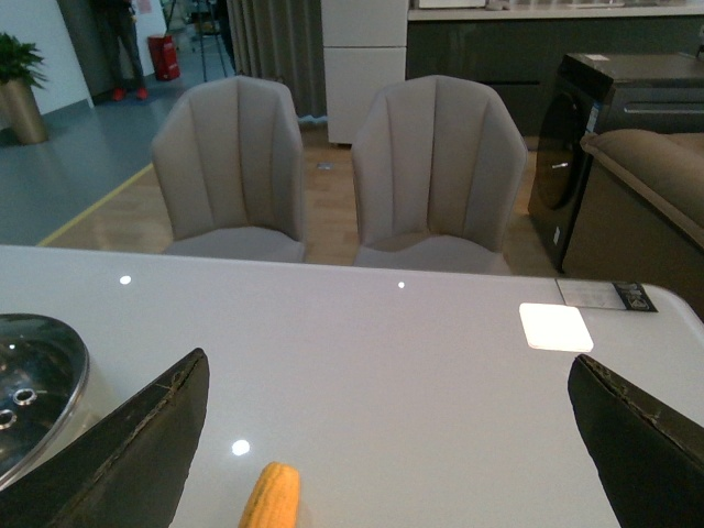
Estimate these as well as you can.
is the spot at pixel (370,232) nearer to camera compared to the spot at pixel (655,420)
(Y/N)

N

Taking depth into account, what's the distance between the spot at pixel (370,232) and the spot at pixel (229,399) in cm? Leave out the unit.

79.4

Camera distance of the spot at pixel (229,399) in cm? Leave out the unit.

53.4

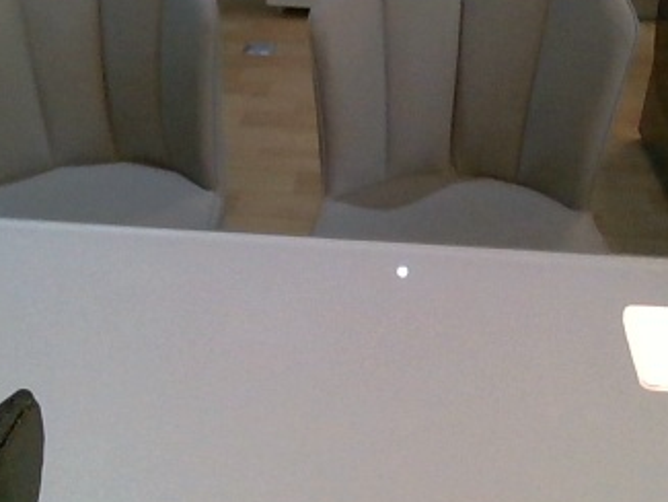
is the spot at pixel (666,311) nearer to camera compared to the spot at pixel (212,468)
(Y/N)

N

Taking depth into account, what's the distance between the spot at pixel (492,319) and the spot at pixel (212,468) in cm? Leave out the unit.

26.7

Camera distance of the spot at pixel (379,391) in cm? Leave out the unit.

61.5

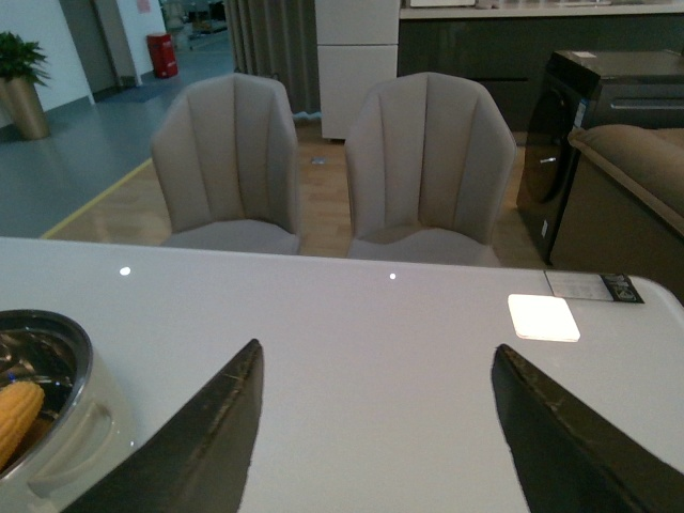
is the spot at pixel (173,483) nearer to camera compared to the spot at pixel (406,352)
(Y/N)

Y

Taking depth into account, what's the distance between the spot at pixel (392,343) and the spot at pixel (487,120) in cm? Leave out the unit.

73.3

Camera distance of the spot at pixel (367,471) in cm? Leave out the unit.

43.8

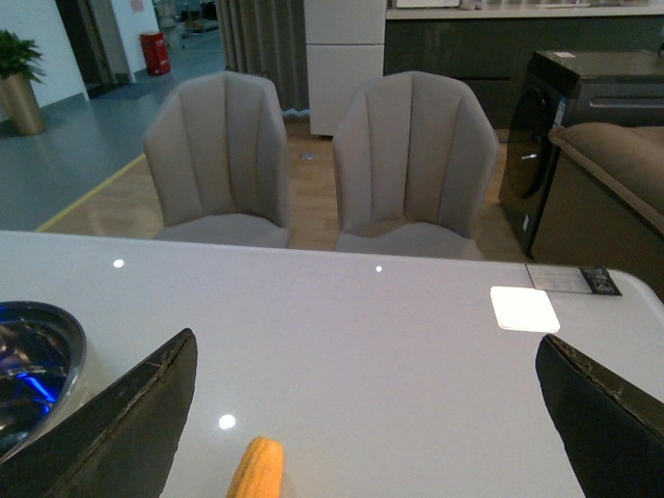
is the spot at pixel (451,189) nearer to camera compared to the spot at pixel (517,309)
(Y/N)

N

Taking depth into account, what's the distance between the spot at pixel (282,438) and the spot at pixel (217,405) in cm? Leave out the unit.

9.5

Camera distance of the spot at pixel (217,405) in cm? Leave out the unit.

49.5

